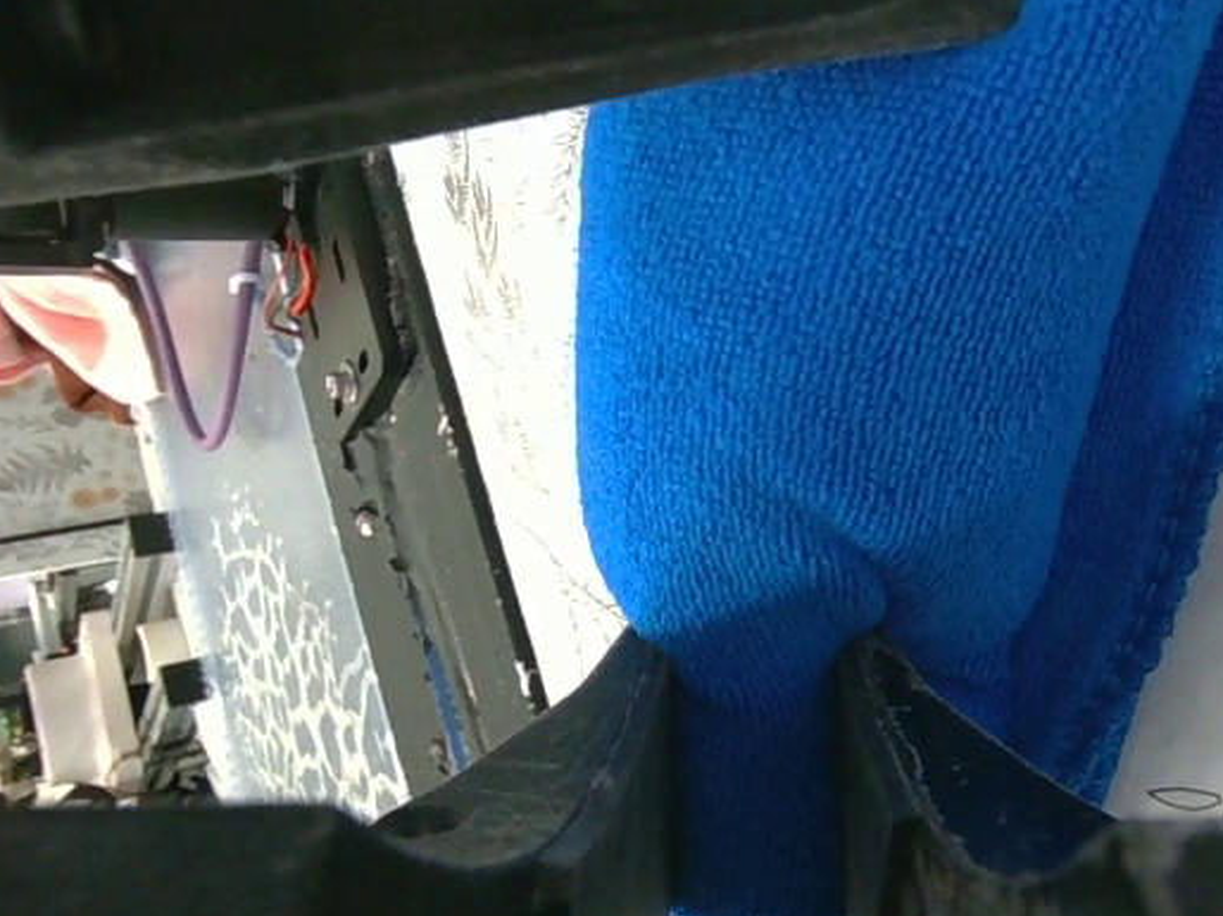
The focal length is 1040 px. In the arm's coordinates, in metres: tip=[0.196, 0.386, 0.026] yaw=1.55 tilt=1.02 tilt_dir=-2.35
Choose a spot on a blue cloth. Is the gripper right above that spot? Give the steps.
Blue cloth: at (938, 255)
Going straight down, the gripper lands at: (899, 577)
Offset right in the image ≈ 0.040 m
Offset up in the image ≈ 0.052 m
Image right, in the arm's axes = (cos(yaw), sin(yaw)) = (cos(1.55), sin(1.55)) = (0.021, 1.000)
Image up, in the arm's axes = (-sin(yaw), cos(yaw)) = (-1.000, 0.021)
Move = offset right · image right + offset up · image up = 0.040 · (0.021, 1.000) + 0.052 · (-1.000, 0.021) = (-0.051, 0.041) m
Target = tip + move = (0.196, 0.386) + (-0.051, 0.041) = (0.145, 0.427) m
Distance to move = √((-0.051)² + 0.041²) = 0.065 m
Lined up (within 0.02 m)? 0.065 ≥ 0.02, so no
